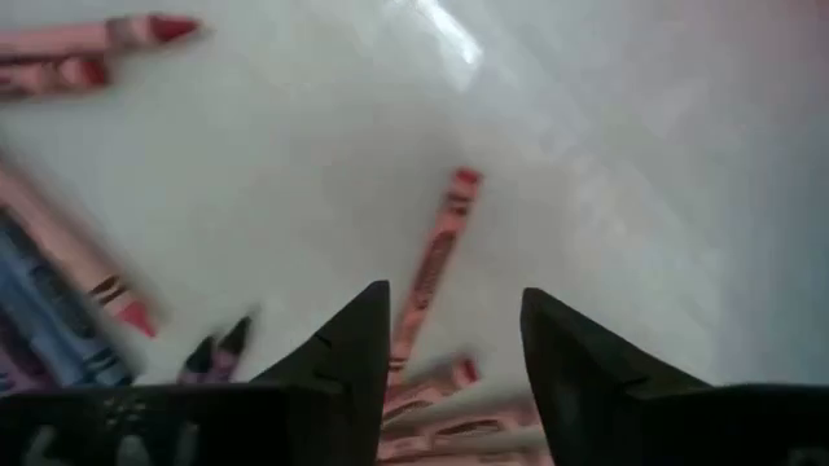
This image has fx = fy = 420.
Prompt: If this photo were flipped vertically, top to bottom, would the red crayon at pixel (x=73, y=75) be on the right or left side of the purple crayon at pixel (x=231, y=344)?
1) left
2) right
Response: 1)

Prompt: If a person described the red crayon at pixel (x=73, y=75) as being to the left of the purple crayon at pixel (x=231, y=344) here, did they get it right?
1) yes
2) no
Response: 1)

